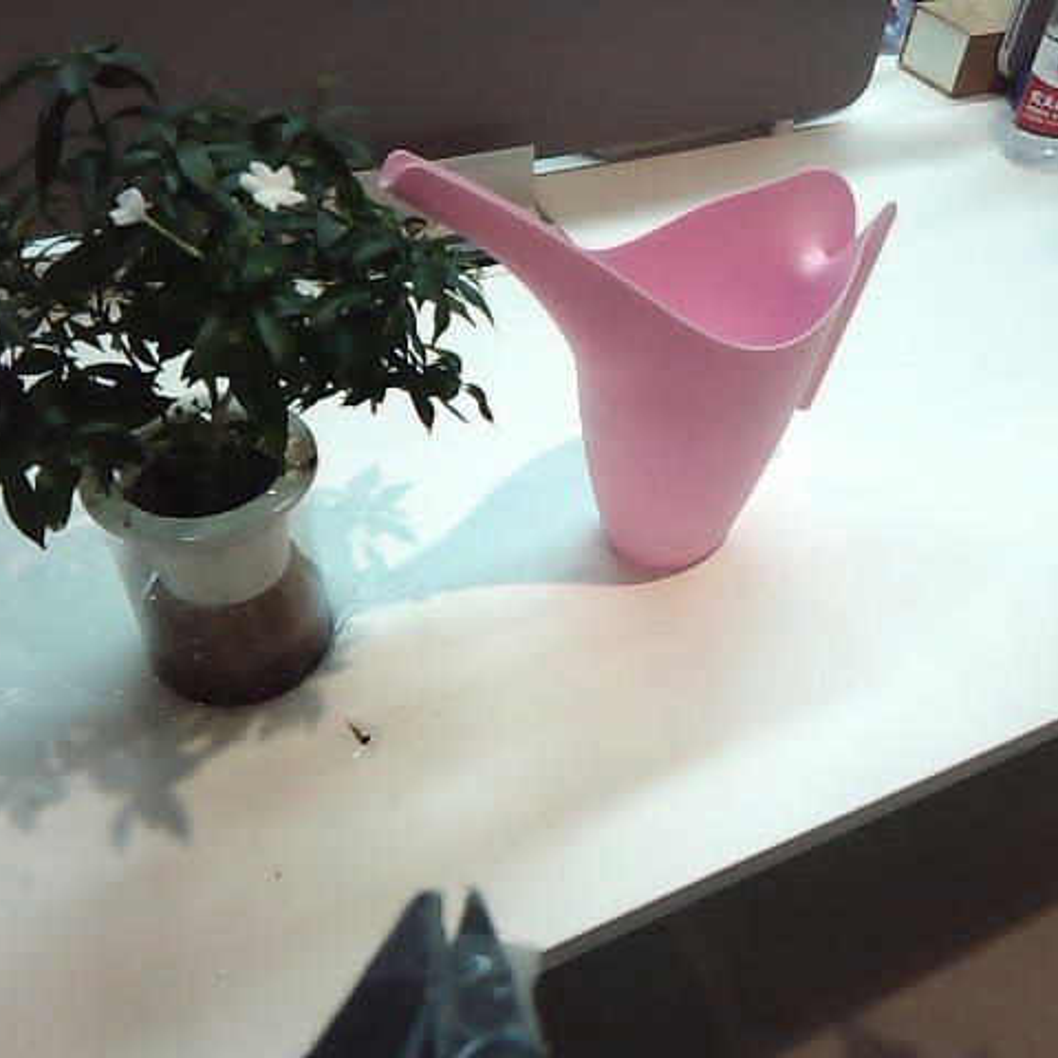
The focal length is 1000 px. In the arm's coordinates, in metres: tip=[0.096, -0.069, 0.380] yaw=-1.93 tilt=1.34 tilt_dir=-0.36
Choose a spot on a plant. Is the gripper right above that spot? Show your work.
Plant: pixel (228, 265)
Where the gripper would land: below the picture
Error right in the picture ≈ -0.106 m
Error up in the picture ≈ 0.280 m
Picture right, in the arm's axes = (cos(yaw), sin(yaw)) = (cos(-1.93), sin(-1.93)) = (-0.352, -0.936)
Picture up, in the arm's axes = (-sin(yaw), cos(yaw)) = (0.936, -0.352)
Move = error right · picture right + error up · picture up = -0.106 · (-0.352, -0.936) + 0.280 · (0.936, -0.352) = (0.299, 0.001) m
New position = tip + move = (0.096, -0.069) + (0.299, 0.001) = (0.395, -0.068) m
Length of the move = √(0.299² + 0.001²) = 0.299 m
Lined up (within 0.02 m)? 0.299 ≥ 0.02, so no
